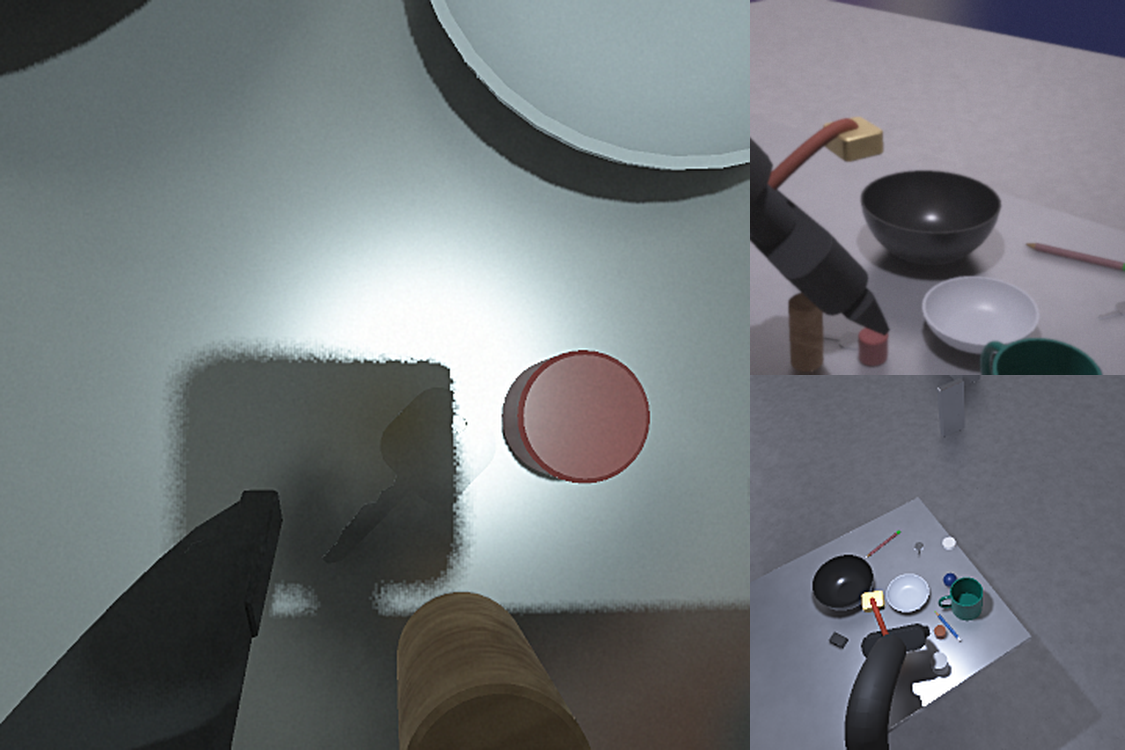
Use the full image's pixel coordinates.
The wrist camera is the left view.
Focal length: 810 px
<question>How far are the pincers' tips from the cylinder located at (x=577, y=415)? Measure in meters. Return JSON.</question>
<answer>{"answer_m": 0.040}</answer>
